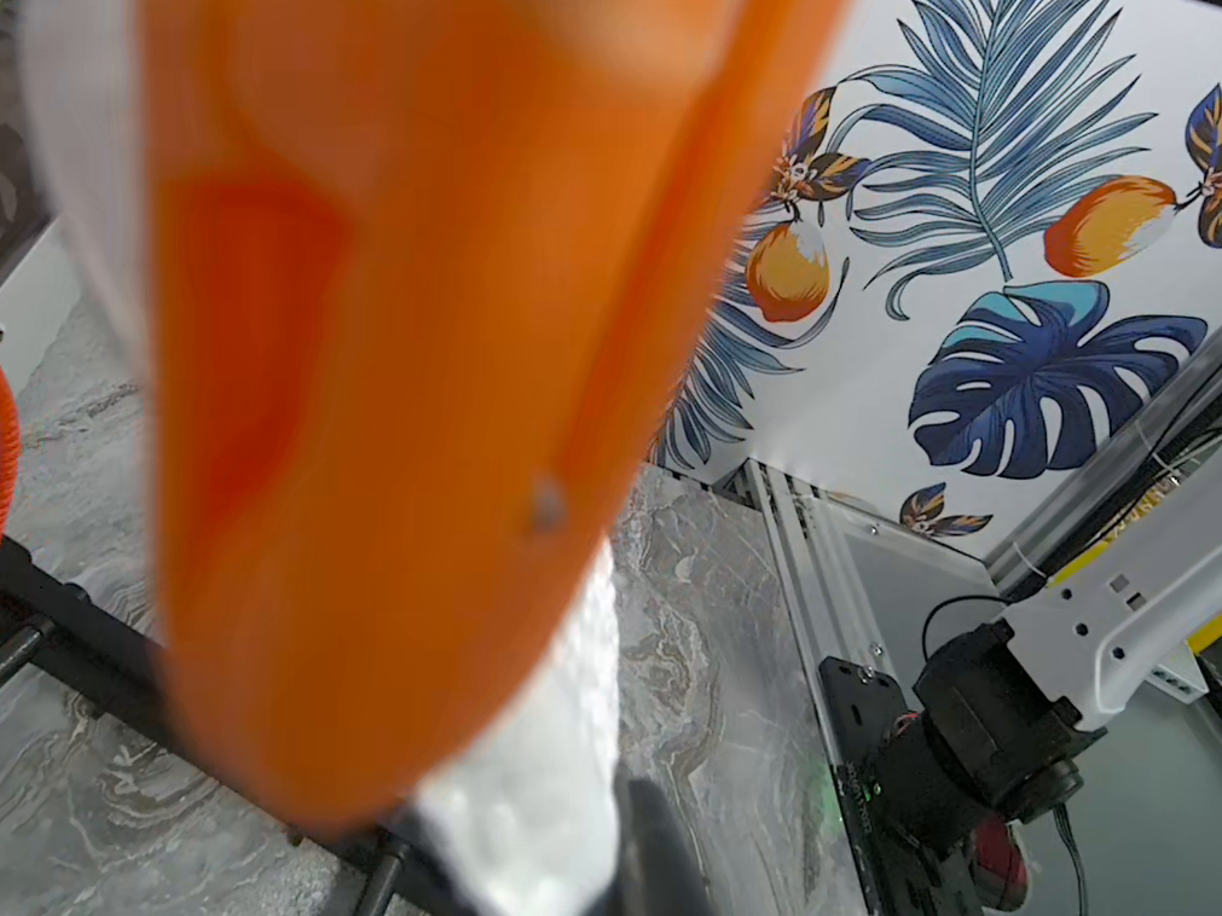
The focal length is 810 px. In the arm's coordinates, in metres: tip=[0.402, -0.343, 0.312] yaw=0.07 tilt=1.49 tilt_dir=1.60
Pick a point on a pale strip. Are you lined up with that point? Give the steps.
Pale strip: pixel (551, 863)
Spot straight below the gripper: below the image
Gap right in the image ≈ -0.012 m
Gap up in the image ≈ -0.014 m (measured in the arm's xy plane; from this camera angle, the point appears above the landing spot)
Image right, in the arm's axes = (cos(yaw), sin(yaw)) = (cos(0.07), sin(0.07)) = (0.998, 0.070)
Image up, in the arm's axes = (-sin(yaw), cos(yaw)) = (-0.070, 0.998)
Move = gap right · image right + gap up · image up = -0.012 · (0.998, 0.070) + (-0.014) · (-0.070, 0.998) = (-0.011, -0.015) m
Target = tip + move = (0.402, -0.343) + (-0.011, -0.015) = (0.391, -0.358) m
Distance to move = √((-0.011)² + (-0.015)²) = 0.019 m
Lined up (within 0.02 m)? 0.019 < 0.02, so yes
